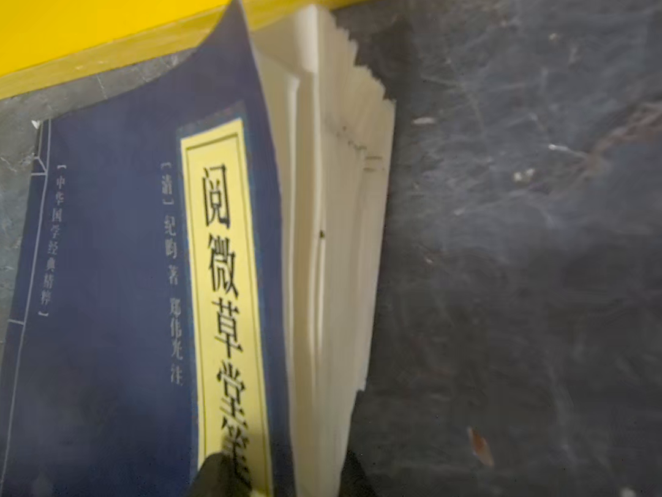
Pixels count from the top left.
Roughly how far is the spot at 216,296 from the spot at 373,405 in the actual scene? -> Around 1.7 inches, point to point.
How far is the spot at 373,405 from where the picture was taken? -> Looks like 3.8 inches.
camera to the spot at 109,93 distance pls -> Around 5.3 inches.
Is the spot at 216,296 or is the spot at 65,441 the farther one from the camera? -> The spot at 65,441 is further away.
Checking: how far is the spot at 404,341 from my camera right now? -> Maybe 3.7 inches.
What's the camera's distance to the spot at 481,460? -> I'd say 3.5 inches.
